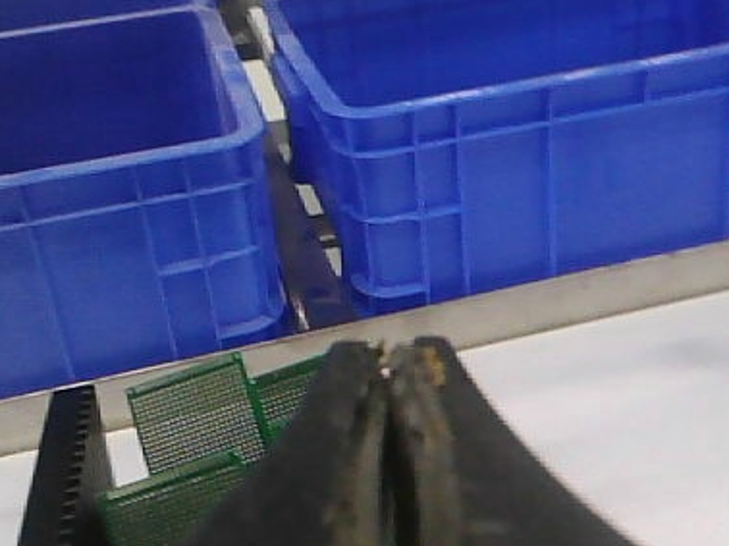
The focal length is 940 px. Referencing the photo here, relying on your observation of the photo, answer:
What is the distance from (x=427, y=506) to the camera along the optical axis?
93 mm

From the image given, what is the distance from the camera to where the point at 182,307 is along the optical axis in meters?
0.615

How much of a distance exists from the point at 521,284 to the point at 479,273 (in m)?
0.035

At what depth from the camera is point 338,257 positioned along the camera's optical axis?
0.720m

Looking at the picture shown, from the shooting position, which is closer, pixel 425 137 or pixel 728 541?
pixel 728 541

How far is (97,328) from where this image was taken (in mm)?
608

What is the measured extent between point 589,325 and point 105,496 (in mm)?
382

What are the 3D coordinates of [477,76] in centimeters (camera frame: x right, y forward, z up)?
(11.1, 91.4, 19.3)

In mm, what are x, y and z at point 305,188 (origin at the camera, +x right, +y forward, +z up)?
(-52, 835, 75)

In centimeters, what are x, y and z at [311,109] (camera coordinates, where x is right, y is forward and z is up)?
(-3.7, 65.0, 11.4)

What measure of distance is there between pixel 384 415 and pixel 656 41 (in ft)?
3.008

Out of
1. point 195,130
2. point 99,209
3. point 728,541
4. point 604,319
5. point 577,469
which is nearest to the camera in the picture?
point 728,541

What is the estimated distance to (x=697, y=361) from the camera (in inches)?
23.94

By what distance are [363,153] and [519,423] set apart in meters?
0.190

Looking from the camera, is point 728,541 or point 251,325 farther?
point 251,325

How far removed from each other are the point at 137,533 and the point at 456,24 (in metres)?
0.621

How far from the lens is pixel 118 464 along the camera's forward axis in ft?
1.946

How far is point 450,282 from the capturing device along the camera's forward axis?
657 mm

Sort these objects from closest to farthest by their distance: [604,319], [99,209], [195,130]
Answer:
[99,209] → [604,319] → [195,130]

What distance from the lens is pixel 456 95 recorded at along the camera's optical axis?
0.585 metres

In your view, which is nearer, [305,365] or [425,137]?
[305,365]

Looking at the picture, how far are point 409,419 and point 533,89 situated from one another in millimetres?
519

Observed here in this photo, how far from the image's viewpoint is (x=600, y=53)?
935mm
